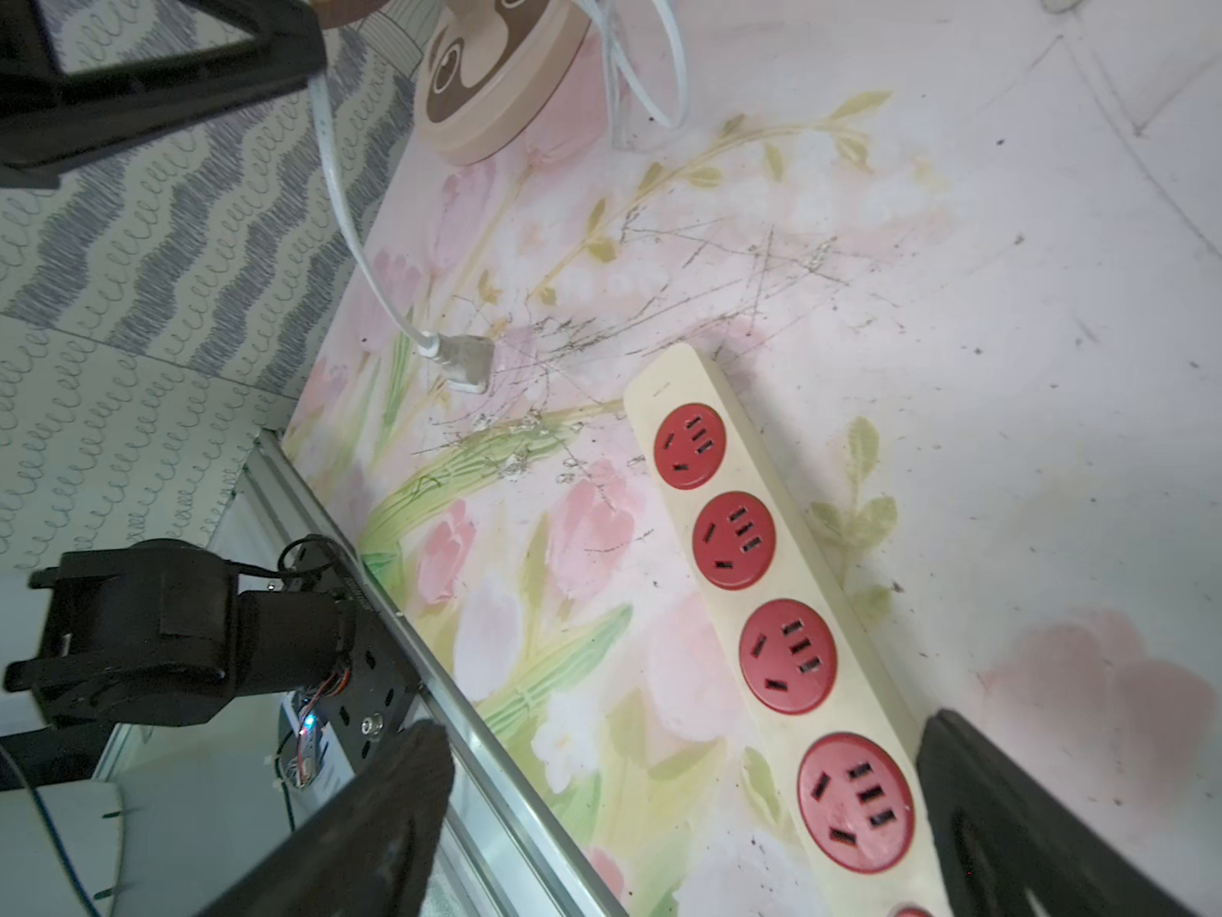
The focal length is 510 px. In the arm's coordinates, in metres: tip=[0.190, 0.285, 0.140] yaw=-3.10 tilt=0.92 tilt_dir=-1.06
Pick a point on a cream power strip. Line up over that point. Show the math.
Cream power strip: pixel (841, 733)
Spot straight below the gripper: (831, 694)
Error right in the image ≈ 0.003 m
Error up in the image ≈ -0.011 m
Image right, in the arm's axes = (cos(yaw), sin(yaw)) = (cos(-3.10), sin(-3.10)) = (-0.999, -0.042)
Image up, in the arm's axes = (-sin(yaw), cos(yaw)) = (0.042, -0.999)
Move = error right * image right + error up * image up = 0.003 * (-0.999, -0.042) + (-0.011) * (0.042, -0.999) = (-0.003, 0.011) m
Goal = tip + move = (0.190, 0.285) + (-0.003, 0.011) = (0.187, 0.296) m
Distance to move = sqrt((-0.003)^2 + 0.011^2) = 0.011 m
Lined up to begin with (within 0.02 m)? 0.011 < 0.02, so yes
